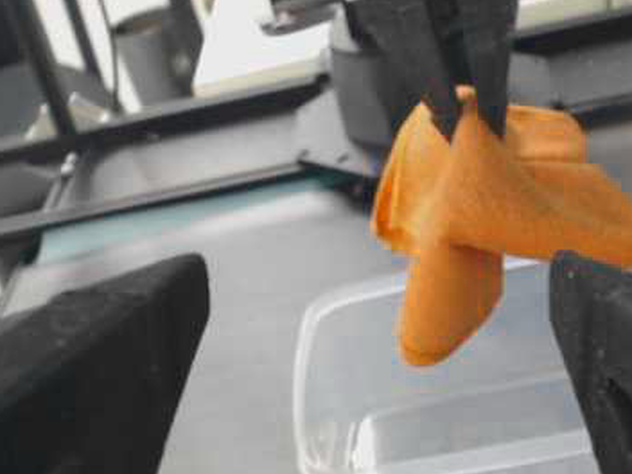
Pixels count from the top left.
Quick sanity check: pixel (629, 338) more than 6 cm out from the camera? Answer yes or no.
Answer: Yes
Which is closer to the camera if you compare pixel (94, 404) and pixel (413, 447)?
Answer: Pixel (94, 404)
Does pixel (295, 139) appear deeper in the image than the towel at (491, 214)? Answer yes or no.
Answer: Yes
